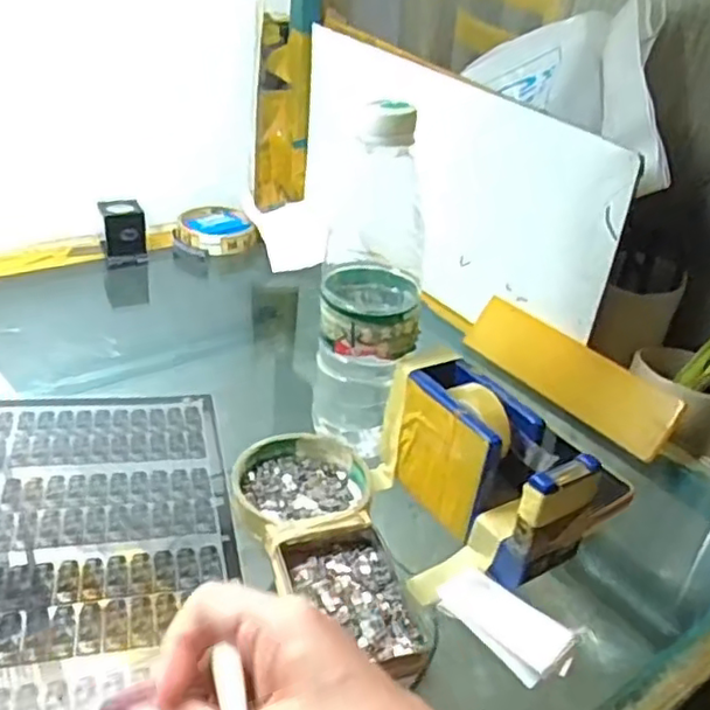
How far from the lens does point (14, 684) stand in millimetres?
327

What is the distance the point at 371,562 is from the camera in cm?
41.6

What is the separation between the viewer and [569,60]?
0.64m

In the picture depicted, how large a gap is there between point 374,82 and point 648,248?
0.30 metres

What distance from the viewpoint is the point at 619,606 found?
2.055 ft

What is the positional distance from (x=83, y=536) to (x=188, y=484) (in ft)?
0.24

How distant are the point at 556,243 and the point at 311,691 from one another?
0.44 meters

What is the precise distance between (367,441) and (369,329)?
0.10 metres

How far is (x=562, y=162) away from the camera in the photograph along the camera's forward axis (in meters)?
0.57

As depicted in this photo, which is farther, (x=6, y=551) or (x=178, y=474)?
(x=178, y=474)

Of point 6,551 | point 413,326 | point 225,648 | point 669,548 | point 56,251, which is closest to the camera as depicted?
point 225,648

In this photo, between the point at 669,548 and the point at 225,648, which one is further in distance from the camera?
the point at 669,548

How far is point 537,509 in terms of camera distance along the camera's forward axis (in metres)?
0.38

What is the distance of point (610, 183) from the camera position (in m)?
0.53

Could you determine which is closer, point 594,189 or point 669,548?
point 594,189

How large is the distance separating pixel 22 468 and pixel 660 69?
58.8cm

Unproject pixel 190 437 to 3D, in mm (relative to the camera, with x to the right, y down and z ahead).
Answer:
(-111, 56, 499)

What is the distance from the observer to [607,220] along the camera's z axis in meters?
0.54

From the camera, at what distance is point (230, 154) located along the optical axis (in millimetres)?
846

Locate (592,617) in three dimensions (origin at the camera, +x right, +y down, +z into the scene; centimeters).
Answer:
(20.3, 22.3, 62.8)

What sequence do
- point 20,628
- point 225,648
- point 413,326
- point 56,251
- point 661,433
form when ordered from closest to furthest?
point 225,648, point 20,628, point 413,326, point 661,433, point 56,251

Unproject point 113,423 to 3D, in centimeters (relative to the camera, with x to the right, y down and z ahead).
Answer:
(-16.6, 4.7, 50.7)

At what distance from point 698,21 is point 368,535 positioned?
487mm
